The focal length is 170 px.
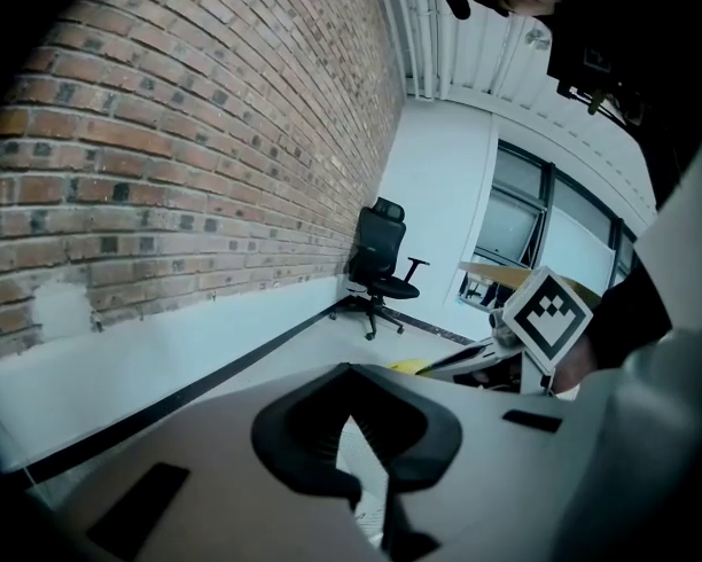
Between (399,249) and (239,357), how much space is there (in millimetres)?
1660

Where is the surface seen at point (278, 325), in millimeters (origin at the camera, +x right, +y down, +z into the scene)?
(-384, 234, 858)

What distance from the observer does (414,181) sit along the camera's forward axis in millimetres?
1641

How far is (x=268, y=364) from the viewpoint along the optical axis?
2.490ft

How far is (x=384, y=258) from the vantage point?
5.402 feet

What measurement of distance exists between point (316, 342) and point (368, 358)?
355 mm

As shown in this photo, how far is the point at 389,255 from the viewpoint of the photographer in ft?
5.436

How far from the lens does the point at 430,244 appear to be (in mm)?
1678

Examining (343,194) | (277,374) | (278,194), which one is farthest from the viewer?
(343,194)

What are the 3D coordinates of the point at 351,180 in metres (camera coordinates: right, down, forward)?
(0.005, -0.712, 1.128)

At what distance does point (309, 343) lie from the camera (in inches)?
40.40

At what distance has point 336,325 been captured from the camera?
1.365 meters

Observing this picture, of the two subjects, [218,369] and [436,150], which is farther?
[436,150]

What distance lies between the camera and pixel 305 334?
110.6 cm

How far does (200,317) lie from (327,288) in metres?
0.970

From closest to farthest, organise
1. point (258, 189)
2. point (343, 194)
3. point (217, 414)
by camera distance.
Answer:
1. point (217, 414)
2. point (258, 189)
3. point (343, 194)

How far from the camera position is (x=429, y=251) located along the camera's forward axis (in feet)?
5.548

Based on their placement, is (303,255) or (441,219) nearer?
(303,255)

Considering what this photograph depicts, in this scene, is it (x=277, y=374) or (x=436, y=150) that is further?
(x=436, y=150)

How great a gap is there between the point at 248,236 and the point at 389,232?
52.24 inches

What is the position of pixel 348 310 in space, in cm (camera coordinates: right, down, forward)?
(-2.8, 28.2, 164.7)

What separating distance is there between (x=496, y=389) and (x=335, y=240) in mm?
1222

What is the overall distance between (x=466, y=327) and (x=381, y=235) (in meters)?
1.346
